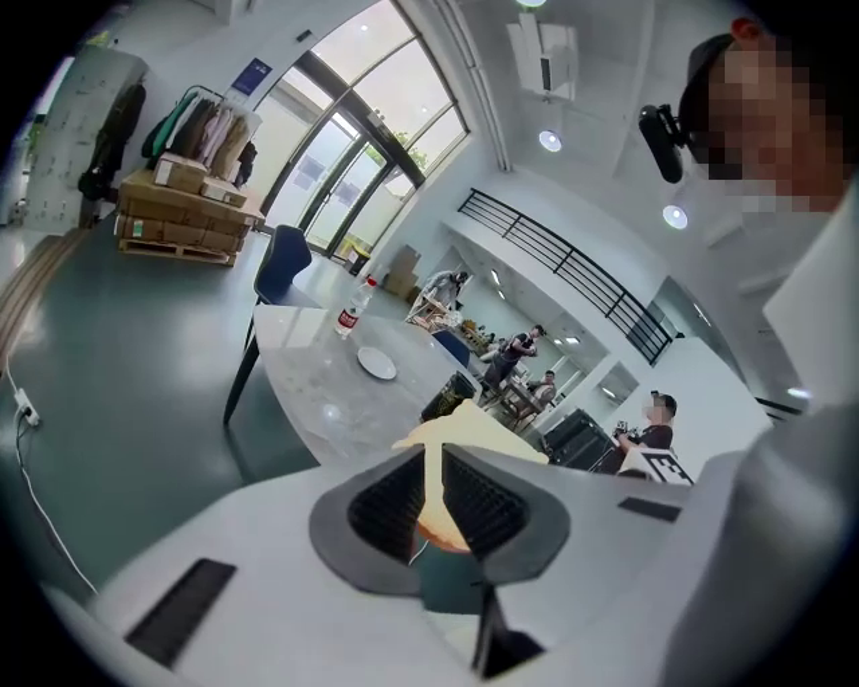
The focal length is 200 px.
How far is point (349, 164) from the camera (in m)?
2.78
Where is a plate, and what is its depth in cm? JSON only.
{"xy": [373, 361], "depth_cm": 68.3}
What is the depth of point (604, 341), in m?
3.58
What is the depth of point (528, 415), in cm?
324.4
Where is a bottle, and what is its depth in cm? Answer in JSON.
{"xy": [346, 321], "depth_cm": 66.4}
